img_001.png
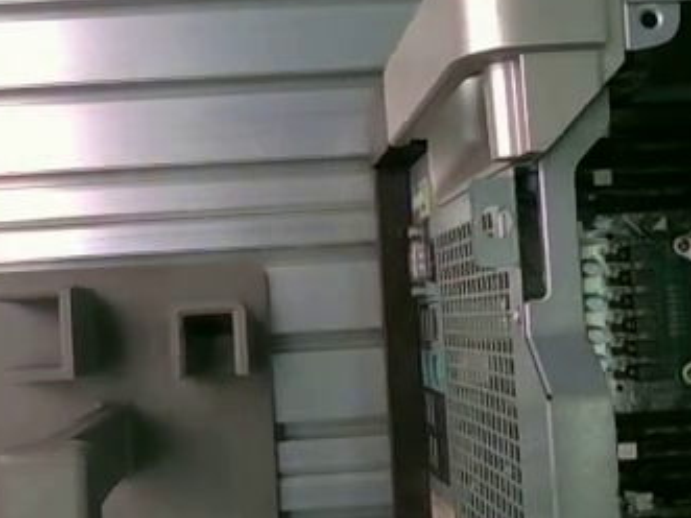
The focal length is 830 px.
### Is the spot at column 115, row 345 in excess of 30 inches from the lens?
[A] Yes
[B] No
[B] No

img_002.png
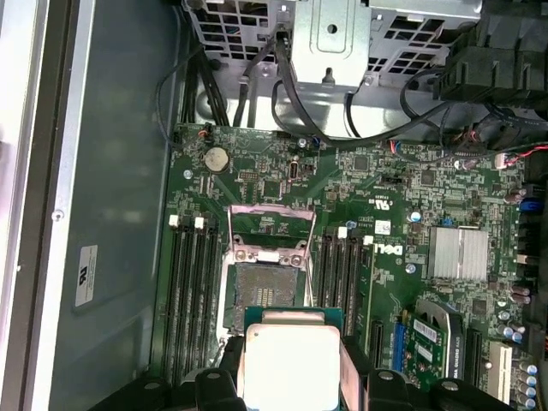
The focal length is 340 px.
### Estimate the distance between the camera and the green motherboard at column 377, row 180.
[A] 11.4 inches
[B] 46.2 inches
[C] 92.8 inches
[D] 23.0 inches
[A] 11.4 inches

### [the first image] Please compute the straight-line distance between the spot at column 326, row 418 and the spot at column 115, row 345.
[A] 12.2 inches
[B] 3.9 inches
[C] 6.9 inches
[B] 3.9 inches

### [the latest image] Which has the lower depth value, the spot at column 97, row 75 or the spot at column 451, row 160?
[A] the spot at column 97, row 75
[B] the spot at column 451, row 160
[A] the spot at column 97, row 75

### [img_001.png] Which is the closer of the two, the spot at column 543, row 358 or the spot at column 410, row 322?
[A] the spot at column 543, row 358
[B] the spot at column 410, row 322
[A] the spot at column 543, row 358

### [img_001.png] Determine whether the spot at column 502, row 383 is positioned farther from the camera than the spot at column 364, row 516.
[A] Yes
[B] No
[B] No

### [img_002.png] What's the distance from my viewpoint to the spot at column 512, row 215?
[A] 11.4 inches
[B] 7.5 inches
[A] 11.4 inches

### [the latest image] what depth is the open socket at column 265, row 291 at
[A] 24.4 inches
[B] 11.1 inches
[B] 11.1 inches

